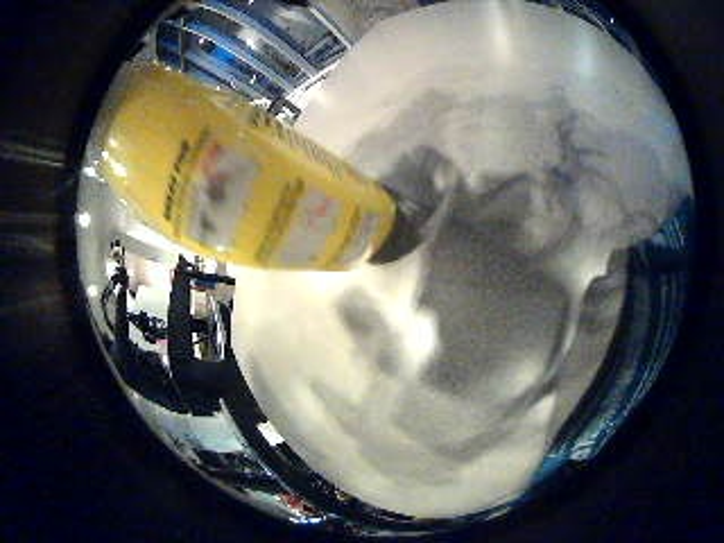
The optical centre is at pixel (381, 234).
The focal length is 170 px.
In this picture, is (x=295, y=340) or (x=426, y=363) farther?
(x=295, y=340)

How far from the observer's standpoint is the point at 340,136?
0.170m

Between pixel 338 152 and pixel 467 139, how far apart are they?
0.123m

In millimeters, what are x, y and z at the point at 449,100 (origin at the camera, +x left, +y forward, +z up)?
(-50, 108, 98)

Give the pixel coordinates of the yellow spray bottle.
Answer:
(238, 182)

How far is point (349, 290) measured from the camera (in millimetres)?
113

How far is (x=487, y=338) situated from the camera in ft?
0.206

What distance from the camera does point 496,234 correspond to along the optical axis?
0.074m

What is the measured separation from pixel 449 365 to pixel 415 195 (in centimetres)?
9.6

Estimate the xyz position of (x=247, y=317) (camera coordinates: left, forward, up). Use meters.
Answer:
(0.215, 0.200, -0.143)

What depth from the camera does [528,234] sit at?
0.065m

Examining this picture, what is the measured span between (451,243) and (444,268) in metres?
0.013

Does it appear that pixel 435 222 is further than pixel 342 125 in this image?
No

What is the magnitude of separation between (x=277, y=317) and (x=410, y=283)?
0.161 m

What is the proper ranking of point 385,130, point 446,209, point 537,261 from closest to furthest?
point 537,261 → point 446,209 → point 385,130

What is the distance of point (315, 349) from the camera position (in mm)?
115

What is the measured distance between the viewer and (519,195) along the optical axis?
71 millimetres

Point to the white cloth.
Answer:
(532,340)

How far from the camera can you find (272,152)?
0.113 ft
